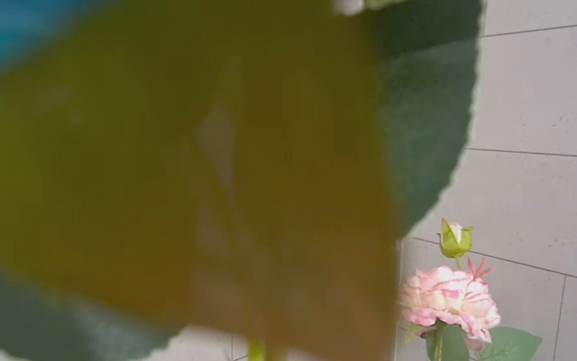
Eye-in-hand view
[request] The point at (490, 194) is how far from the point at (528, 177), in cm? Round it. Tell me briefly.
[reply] ~5 centimetres
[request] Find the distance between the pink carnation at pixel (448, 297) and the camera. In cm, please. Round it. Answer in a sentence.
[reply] I'd estimate 32 centimetres.
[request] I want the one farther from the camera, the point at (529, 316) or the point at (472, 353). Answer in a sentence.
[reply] It's the point at (529, 316).
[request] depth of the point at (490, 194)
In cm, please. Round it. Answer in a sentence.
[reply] Its depth is about 53 centimetres.
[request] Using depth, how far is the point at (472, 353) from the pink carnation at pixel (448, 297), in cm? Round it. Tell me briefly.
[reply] ~6 centimetres
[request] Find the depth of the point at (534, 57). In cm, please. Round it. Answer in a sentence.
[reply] Its depth is about 49 centimetres.
